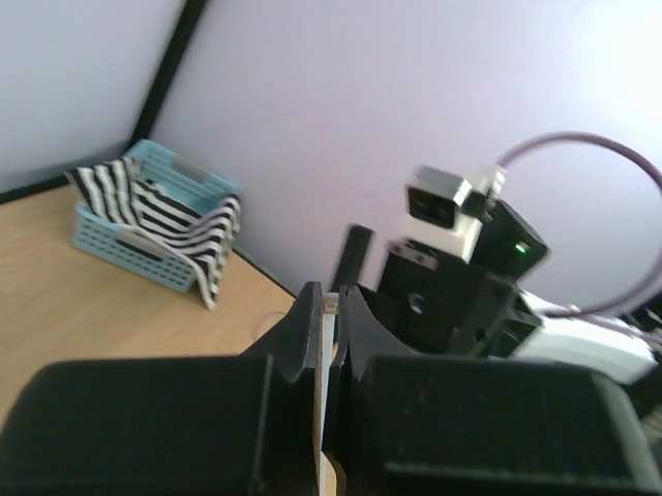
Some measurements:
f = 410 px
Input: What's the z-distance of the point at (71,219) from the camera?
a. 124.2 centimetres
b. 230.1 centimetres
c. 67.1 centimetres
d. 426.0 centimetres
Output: c
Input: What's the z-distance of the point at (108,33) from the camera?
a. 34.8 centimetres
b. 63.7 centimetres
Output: b
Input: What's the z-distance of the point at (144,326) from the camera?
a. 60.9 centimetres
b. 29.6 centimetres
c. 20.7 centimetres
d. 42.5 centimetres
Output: a
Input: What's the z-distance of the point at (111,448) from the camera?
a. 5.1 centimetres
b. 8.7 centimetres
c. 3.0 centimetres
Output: c
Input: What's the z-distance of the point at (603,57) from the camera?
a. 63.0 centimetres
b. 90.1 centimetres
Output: a
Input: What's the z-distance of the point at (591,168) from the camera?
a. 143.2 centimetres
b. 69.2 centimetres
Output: b
